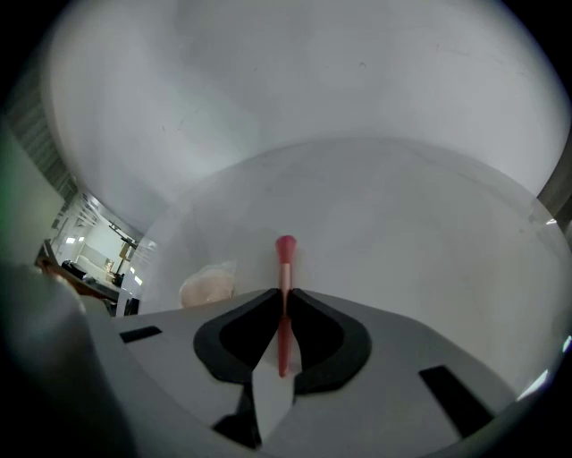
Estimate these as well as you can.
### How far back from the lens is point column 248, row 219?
217 mm.

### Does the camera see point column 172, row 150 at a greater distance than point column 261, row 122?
Yes.

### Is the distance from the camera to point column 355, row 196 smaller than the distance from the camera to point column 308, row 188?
Yes.

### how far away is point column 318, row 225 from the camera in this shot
167 mm.

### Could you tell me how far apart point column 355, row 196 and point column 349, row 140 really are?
164 mm.

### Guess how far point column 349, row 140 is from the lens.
244 mm.

